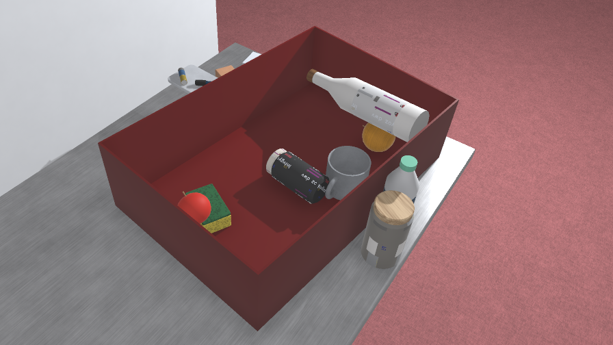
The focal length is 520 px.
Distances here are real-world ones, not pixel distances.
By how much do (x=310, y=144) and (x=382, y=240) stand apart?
1.209 ft

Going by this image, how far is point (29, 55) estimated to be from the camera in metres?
1.05

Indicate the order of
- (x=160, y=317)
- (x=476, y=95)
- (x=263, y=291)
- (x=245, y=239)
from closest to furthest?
1. (x=263, y=291)
2. (x=160, y=317)
3. (x=245, y=239)
4. (x=476, y=95)

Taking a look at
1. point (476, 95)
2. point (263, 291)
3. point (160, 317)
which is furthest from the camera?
point (476, 95)

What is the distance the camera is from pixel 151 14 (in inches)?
50.58

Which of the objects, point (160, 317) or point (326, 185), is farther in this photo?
point (326, 185)

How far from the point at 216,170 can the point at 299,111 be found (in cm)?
28.1

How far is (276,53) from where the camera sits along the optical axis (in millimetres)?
1202

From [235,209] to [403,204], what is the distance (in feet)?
1.15

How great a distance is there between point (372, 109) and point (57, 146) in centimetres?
73.0

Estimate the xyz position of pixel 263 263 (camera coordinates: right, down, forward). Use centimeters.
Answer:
(-8.0, 16.9, 98.0)

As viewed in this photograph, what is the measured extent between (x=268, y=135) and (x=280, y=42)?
170.7 cm

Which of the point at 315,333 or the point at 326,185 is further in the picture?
the point at 326,185

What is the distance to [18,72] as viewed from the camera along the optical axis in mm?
1047

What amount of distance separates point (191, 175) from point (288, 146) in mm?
233

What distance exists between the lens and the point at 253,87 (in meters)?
1.20

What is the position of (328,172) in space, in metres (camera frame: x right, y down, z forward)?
(0.046, -0.001, 1.083)

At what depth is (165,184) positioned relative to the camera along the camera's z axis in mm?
1100

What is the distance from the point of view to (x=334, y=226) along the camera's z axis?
91.5 centimetres

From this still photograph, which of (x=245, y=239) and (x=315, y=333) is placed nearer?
(x=315, y=333)

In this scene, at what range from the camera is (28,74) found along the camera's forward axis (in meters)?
1.07

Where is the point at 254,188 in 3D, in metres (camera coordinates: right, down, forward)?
(-0.111, 0.034, 1.110)

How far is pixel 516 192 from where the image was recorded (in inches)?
84.79
